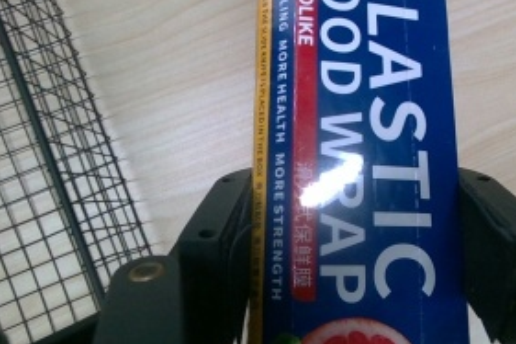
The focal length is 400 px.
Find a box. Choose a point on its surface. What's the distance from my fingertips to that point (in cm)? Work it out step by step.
Where the fingertips would meet: pixel (348, 199), depth ≈ 11.4 cm
Box: pixel (358, 319), depth ≈ 7.8 cm
Forward = object depth - fingertip depth = 7.8 - 11.4 = -3.6 cm
Right of the fingertips ≈ -0.1 cm
Down from the fingertips ≈ 2.1 cm
Distance = √(forward² + right² + down²) = √((-3.6)² + (-0.1)² + 2.1²) = 4.2 cm
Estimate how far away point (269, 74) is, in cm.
9.1
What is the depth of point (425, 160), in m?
0.089
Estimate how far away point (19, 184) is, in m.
0.223
